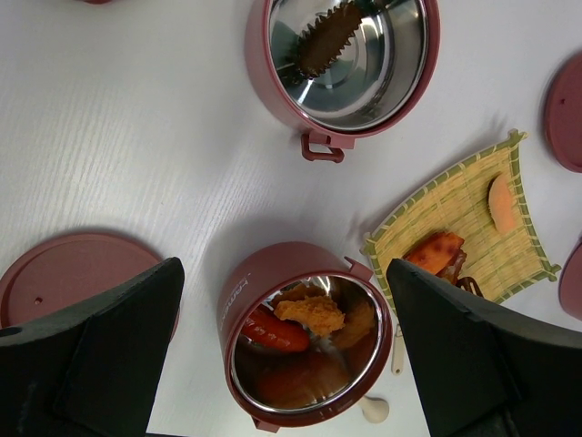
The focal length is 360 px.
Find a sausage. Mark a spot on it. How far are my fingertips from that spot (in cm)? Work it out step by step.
Where the fingertips would meet: pixel (287, 268), depth: about 14.9 cm
Sausage: pixel (277, 334), depth: about 34.8 cm
Forward = object depth - fingertip depth = 34.8 - 14.9 = 19.9 cm
Right of the fingertips: about -1.2 cm
Down from the fingertips: about 9.1 cm
Total distance = sqrt(forward^2 + right^2 + down^2) = sqrt(19.9^2 + (-1.2)^2 + 9.1^2) = 21.9 cm
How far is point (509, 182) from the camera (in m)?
0.412
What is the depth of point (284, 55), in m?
0.302
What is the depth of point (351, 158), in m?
0.353
